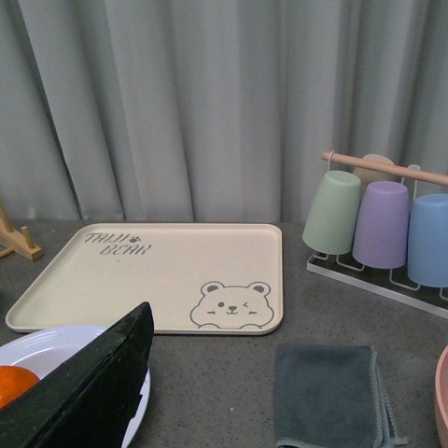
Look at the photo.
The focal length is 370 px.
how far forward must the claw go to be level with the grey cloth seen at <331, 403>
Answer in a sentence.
In the pointing direction, the distance still to close between the jaws and the grey cloth seen at <331, 403> is 0.17 m.
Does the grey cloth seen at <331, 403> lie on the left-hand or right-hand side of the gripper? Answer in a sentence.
To grasp the grey cloth seen at <331, 403>, the jaws have to slide right.
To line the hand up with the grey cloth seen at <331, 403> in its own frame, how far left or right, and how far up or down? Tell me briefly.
You'd move 0.06 m right and 0.29 m down.
